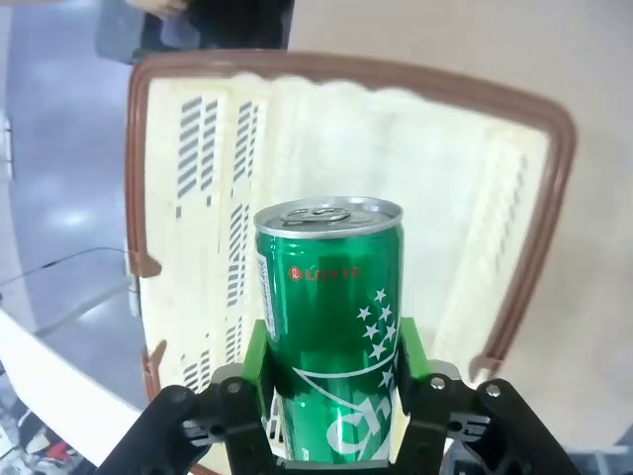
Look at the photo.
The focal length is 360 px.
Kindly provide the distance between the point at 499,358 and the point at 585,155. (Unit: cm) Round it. Looks like 26 cm.
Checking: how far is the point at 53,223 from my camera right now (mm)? It's 1690 mm away.
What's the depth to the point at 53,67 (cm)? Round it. It's roughly 135 cm from the lens.
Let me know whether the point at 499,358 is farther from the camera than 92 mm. yes
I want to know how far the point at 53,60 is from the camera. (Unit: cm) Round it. Roughly 134 cm from the viewpoint.
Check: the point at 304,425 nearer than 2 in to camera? no
